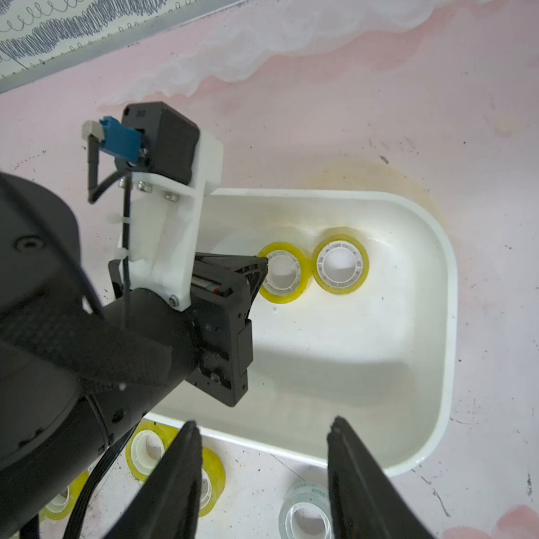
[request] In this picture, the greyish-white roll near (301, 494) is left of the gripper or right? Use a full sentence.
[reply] To center on the greyish-white roll near (301, 494), the arm must translate right.
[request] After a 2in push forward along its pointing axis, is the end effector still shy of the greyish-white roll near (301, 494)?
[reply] yep
